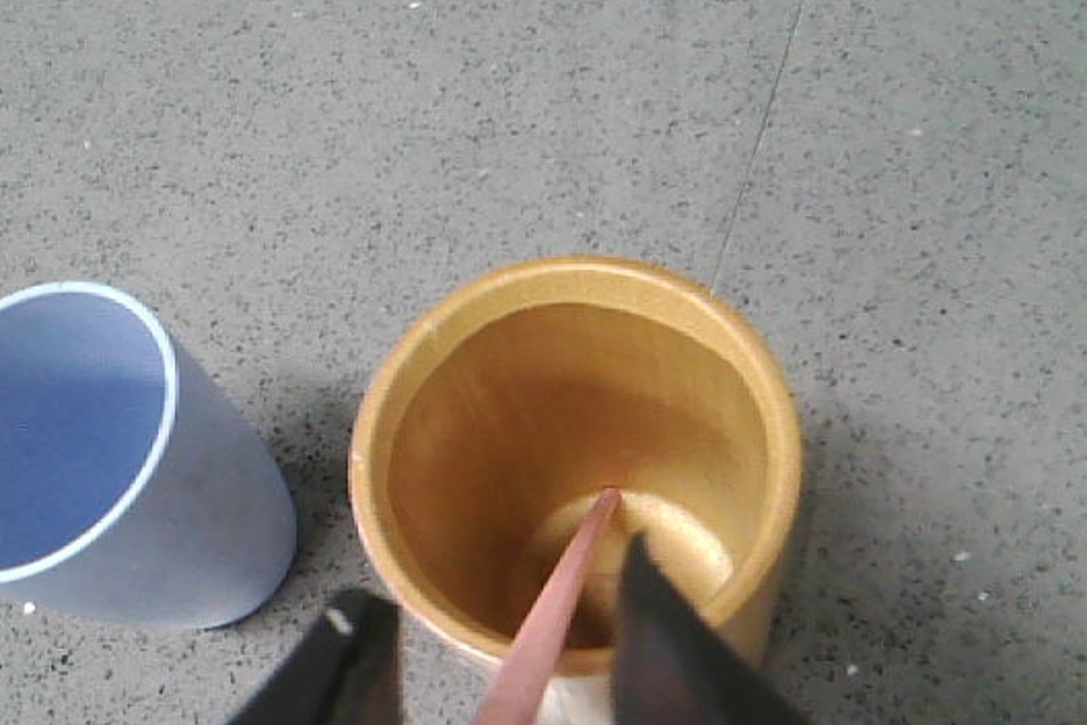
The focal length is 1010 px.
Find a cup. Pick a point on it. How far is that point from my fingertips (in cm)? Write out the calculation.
Where the fingertips would meet: pixel (507, 656), depth ≈ 11.7 cm
Cup: pixel (68, 468), depth ≈ 30.1 cm
Ahead = object depth − fingertip depth = 30.1 − 11.7 = 18.4 cm
Right of the fingertips ≈ -12.5 cm
Down from the fingertips ≈ -0.5 cm
Total distance = √(ahead² + right² + down²) = √(18.4² + (-12.5)² + (-0.5)²) = 22.2 cm
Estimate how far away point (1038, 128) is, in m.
0.340
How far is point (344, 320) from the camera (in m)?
0.367
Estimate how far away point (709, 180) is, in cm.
35.8
